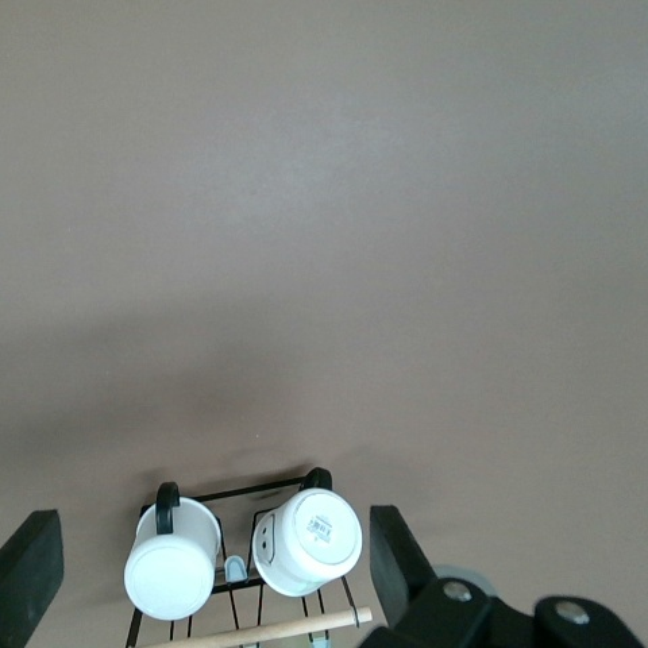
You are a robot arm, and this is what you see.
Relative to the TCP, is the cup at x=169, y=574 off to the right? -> nope
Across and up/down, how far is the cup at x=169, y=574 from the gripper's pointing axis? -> Shift 6.3 centimeters to the left and 20.8 centimeters down.
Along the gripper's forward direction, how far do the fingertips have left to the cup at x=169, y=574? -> 30.0 centimeters ahead.
